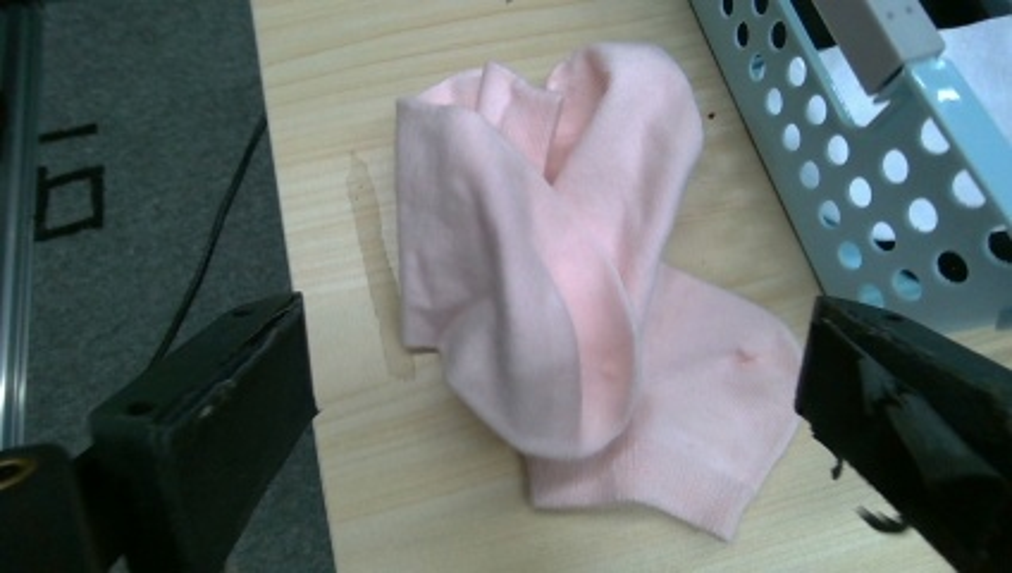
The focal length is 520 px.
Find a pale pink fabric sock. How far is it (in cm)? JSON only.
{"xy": [624, 368], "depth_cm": 16.2}
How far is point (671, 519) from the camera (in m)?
0.17
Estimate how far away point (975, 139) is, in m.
0.11
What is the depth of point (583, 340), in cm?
16.1
